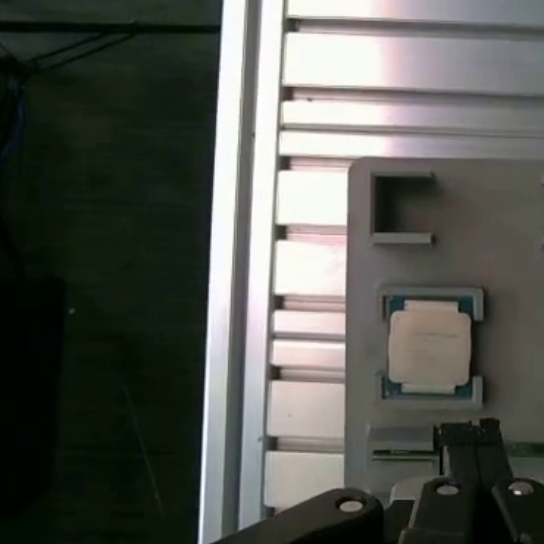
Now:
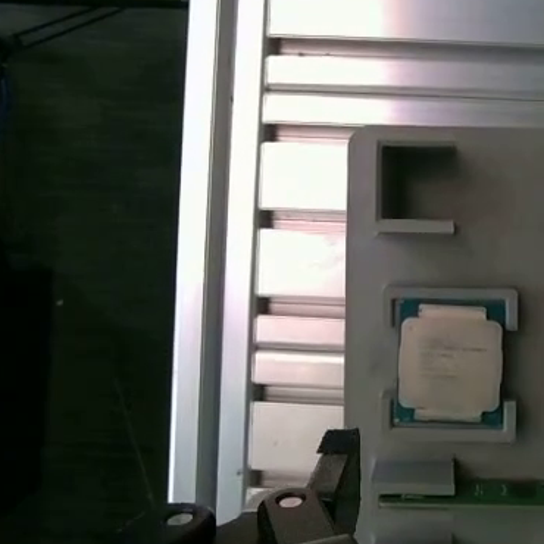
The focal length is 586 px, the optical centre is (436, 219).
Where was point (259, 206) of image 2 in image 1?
[276, 222]
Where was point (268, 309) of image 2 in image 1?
[283, 305]
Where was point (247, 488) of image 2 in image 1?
[266, 452]
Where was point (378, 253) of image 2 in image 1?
[372, 260]
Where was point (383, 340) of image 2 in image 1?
[375, 329]
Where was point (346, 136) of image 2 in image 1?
[347, 165]
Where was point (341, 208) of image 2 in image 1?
[343, 223]
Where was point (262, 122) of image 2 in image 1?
[279, 154]
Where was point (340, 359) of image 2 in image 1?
[341, 345]
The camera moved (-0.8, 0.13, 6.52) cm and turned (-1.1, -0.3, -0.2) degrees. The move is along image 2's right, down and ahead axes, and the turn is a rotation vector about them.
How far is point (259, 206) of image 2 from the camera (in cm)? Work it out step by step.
Match in image 1: (276, 222)
Lens distortion: small
Corrected for the turn = (276, 222) rotated by (1.1, 0.3, 0.2) degrees = (279, 210)
Parallax in x = 279 - 259 = 20 px
Pixels from centre = 279 - 436 = -157 px
Depth = (focal length · move right - pixels from centre · move ahead) / parallax = (586 · (-0.8) - (-157) · 6.52) / 20 = (-468.8 - (-1023.64)) / 20 = 554.84 / 20 = 27.7 cm
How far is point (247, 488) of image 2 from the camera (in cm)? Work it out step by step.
Match in image 1: (266, 452)
Lens distortion: small
Corrected for the turn = (266, 452) rotated by (1.1, 0.3, 0.2) degrees = (270, 438)
Parallax in y = 438 - 488 = -50 px
Pixels from centre = 438 - 219 = 219 px
Depth = (focal length · move down - pixels from centre · move ahead) / parallax = (586 · 0.13 - 219 · 6.52) / (-50) = (76.18 - 1427.88) / (-50) = -1351.7 / (-50) = 27.0 cm
